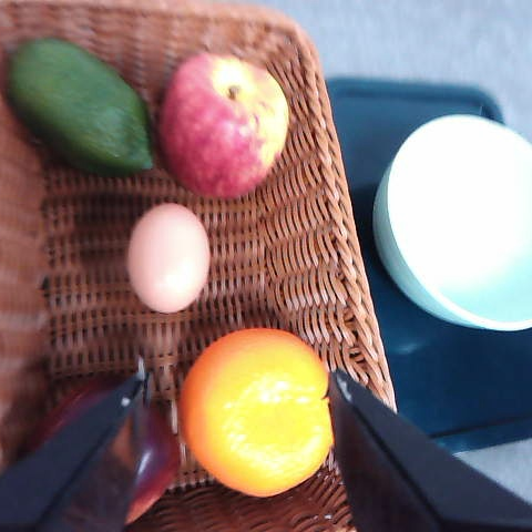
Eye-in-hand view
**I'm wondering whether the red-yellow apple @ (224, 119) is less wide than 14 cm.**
Yes.

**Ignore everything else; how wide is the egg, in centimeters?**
4.3 cm.

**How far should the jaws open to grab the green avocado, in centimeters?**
5.1 cm.

